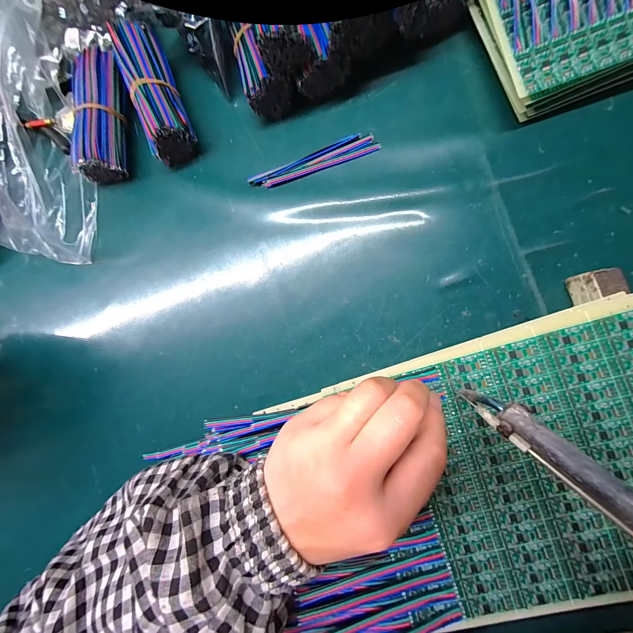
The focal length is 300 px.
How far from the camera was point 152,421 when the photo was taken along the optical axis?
0.259 meters

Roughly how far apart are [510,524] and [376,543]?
4.60 inches

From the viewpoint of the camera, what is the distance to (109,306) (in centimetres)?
27.0

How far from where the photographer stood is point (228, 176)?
26.2 centimetres

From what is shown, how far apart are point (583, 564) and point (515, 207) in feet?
0.784

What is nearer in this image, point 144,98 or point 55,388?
point 144,98

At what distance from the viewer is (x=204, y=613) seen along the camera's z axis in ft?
0.462

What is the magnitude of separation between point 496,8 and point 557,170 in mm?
123

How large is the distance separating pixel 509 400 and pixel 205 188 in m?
0.289

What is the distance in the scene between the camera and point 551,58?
20.6cm

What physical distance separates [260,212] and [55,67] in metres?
0.232

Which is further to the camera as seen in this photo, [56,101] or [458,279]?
[56,101]

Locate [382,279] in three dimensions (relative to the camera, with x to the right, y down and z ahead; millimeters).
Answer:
(53, -30, 239)

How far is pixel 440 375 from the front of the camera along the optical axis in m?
0.197

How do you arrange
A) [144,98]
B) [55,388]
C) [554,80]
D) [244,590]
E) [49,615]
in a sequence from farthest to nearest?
[55,388]
[144,98]
[554,80]
[49,615]
[244,590]

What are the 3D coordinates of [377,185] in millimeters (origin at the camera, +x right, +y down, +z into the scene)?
(50, -108, 244)

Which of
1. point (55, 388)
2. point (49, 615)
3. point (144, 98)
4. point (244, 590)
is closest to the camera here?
point (244, 590)

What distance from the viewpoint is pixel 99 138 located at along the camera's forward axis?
24.9cm

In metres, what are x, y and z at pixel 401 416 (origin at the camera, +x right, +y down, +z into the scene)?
(0.040, 0.047, 0.138)

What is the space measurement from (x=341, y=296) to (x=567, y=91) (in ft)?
0.721

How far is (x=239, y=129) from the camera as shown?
0.265 meters

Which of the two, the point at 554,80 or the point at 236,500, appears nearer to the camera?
the point at 236,500

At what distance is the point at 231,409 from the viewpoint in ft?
0.823
